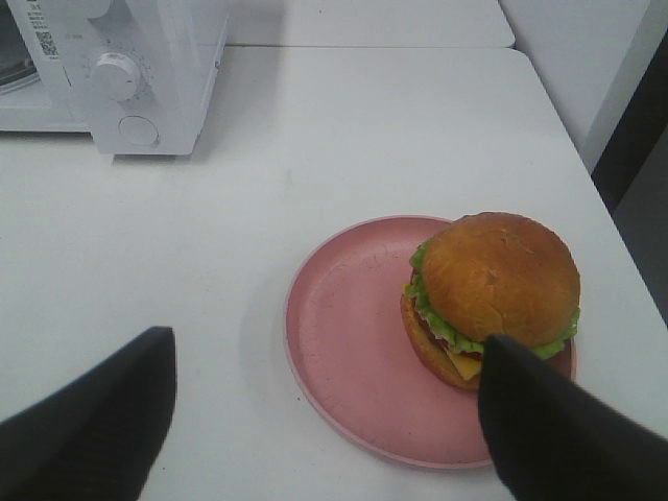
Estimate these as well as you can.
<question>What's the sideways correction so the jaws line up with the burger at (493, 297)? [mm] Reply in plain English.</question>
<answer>About 87mm to the right, I think.</answer>
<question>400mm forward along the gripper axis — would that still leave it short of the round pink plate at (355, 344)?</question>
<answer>no</answer>
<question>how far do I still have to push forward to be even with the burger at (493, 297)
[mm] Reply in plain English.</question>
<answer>Roughly 163mm ahead of the tips.</answer>
